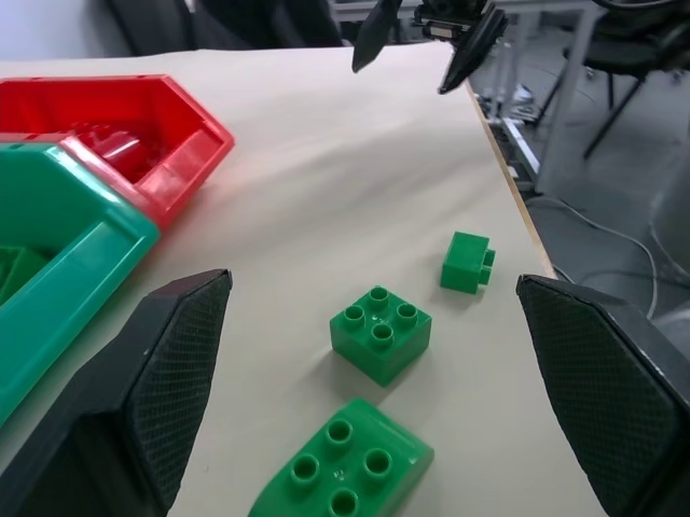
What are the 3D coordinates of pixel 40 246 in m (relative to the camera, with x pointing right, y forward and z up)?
(-0.172, 0.238, 0.008)

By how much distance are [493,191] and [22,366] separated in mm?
278

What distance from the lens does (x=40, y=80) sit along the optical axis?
31.7 cm

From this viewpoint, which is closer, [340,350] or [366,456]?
[366,456]

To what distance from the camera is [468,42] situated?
0.974 ft

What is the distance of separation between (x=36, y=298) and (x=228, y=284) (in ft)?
0.40

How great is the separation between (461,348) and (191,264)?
0.16 metres

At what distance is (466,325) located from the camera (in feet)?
0.66

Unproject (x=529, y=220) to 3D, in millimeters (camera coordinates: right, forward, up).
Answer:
(116, 266, 25)

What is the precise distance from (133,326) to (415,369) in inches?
5.41

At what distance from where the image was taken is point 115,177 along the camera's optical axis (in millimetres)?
229

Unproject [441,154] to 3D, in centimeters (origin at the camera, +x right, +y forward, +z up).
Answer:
(7.8, 34.5, 8.5)

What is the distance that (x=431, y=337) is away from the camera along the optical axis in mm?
198

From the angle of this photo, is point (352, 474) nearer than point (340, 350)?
Yes

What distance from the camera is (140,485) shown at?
0.205 feet

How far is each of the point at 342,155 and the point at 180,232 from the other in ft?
0.48

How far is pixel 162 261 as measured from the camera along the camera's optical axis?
253 millimetres

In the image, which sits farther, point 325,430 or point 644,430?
point 325,430

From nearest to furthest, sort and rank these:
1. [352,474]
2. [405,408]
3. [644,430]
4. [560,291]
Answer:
[644,430]
[560,291]
[352,474]
[405,408]

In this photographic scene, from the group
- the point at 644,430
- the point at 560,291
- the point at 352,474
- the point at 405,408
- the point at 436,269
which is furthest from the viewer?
the point at 436,269

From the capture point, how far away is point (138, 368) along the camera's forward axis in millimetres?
61

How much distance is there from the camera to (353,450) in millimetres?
137
